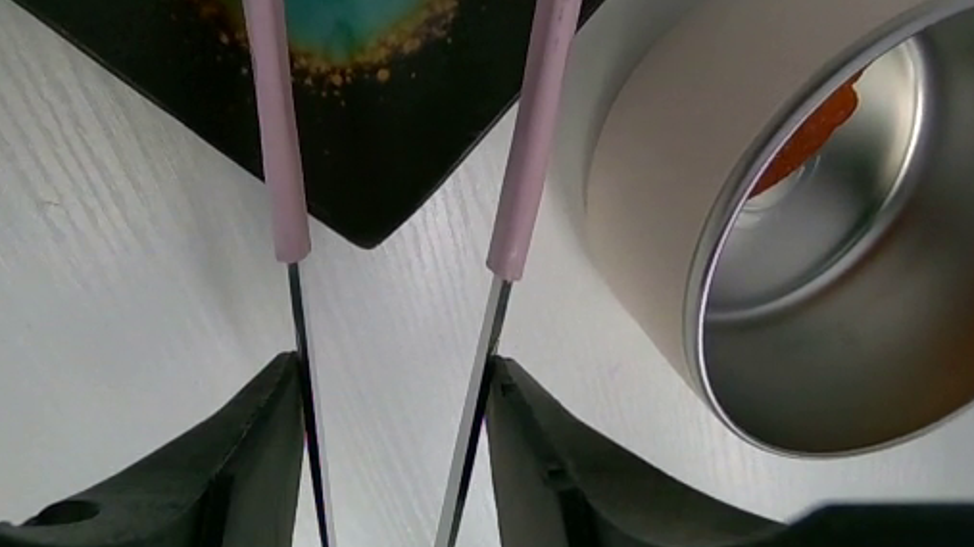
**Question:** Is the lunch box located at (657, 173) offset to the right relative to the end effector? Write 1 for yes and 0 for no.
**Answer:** 1

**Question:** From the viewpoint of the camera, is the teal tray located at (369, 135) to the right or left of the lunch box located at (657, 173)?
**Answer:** Left.

